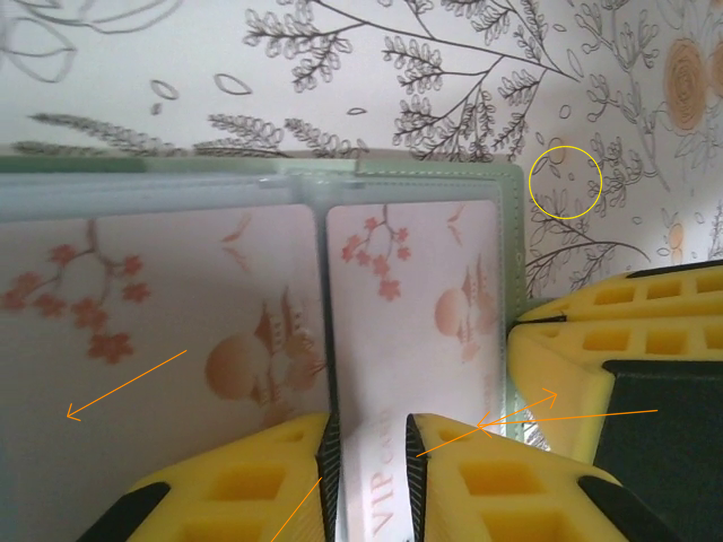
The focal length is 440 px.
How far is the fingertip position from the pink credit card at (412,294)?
38 mm, roughly.
